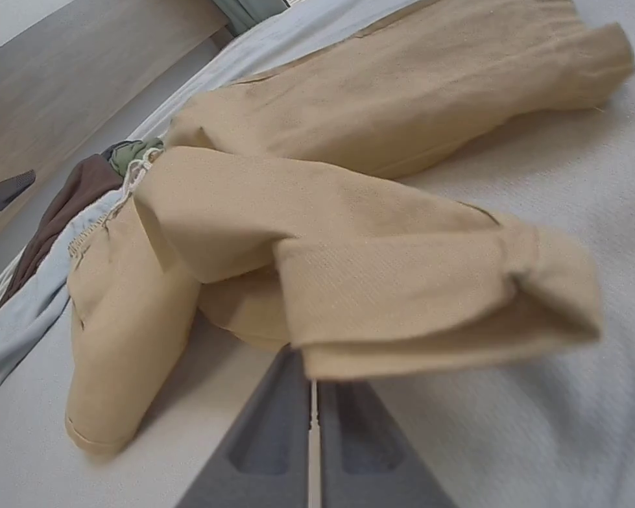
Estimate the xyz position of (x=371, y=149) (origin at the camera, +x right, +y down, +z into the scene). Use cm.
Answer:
(2.5, -4.6, 14.4)

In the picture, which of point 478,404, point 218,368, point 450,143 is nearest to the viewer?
point 478,404

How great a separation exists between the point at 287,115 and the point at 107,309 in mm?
157

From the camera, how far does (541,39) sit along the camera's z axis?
125 millimetres

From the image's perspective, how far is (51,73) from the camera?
2.352 feet

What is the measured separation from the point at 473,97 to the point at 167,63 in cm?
119.7

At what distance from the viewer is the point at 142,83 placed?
36.27 inches

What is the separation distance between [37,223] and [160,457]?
938 millimetres

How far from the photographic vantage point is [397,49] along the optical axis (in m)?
0.189

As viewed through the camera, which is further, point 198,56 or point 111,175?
point 198,56

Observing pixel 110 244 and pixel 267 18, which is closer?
pixel 110 244

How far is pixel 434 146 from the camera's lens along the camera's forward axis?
0.130 m

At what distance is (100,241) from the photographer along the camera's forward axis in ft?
1.059

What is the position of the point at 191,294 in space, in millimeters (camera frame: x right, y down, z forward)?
(-53, 19, 141)

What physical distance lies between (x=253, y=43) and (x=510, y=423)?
100.0cm

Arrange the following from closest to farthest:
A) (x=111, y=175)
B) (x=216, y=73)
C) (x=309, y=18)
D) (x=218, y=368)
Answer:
(x=218, y=368) → (x=111, y=175) → (x=309, y=18) → (x=216, y=73)

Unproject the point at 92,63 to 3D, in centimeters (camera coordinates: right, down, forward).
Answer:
(-70.7, -54.6, 79.8)

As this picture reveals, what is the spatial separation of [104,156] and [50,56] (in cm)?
60.2

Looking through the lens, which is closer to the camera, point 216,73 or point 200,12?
point 216,73

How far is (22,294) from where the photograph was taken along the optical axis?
1.166 feet

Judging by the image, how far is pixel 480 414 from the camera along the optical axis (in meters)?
0.083

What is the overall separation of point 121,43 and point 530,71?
120.7 centimetres

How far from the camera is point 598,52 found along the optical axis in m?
0.085
